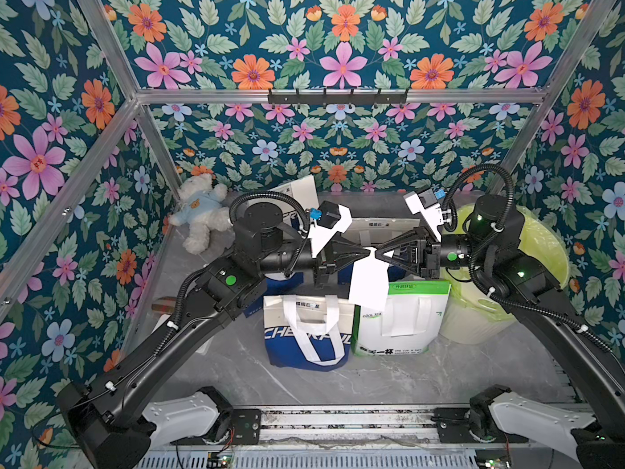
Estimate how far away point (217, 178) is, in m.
1.212
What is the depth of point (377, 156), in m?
1.145
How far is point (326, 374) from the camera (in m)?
0.830
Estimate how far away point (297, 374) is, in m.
0.832
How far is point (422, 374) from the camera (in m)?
0.832
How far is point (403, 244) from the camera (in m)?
0.549
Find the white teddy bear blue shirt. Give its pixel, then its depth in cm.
(200, 207), 106.4 cm
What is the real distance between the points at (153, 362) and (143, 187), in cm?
77.0
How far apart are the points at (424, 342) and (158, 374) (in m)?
0.612
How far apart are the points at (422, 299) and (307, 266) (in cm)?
32.7
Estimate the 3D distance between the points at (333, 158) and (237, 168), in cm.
35.0
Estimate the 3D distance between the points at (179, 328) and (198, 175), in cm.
82.4
